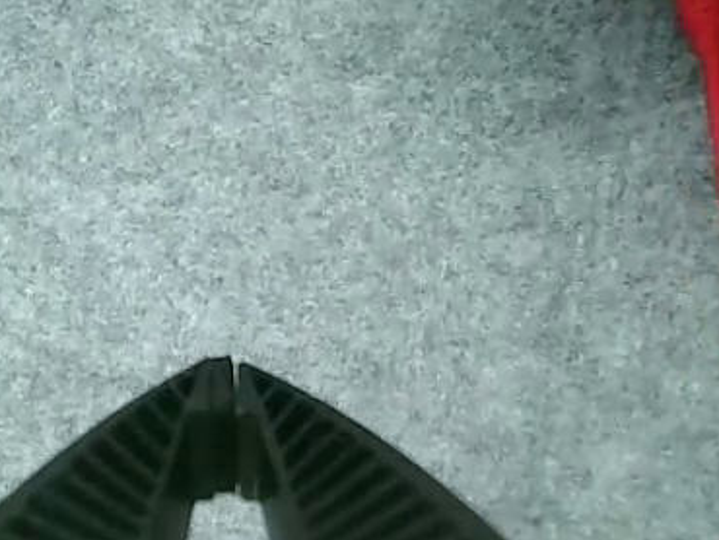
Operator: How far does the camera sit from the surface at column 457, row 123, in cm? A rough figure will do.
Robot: 23
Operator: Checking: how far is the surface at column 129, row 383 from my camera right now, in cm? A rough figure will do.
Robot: 26
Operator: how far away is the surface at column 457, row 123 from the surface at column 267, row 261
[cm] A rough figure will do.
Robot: 6
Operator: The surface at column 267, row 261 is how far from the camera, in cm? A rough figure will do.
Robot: 24
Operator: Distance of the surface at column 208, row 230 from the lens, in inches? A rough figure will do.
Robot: 10
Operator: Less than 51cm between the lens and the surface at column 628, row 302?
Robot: yes
